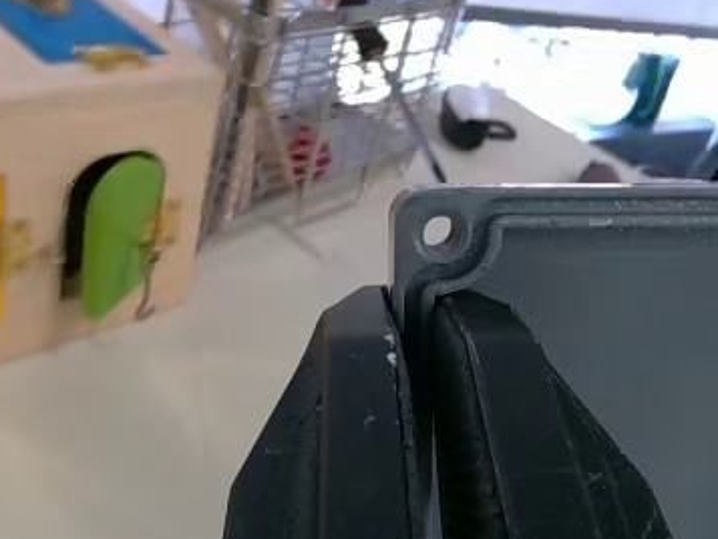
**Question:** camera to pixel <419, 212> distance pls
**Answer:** 9.3cm

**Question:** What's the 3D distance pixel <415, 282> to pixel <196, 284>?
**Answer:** 37.3cm

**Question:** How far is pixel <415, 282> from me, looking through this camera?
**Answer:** 9.4cm

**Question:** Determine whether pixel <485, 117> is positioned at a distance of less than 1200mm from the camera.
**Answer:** Yes

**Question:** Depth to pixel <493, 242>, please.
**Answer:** 9.3cm

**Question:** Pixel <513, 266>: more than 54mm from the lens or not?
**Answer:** Yes

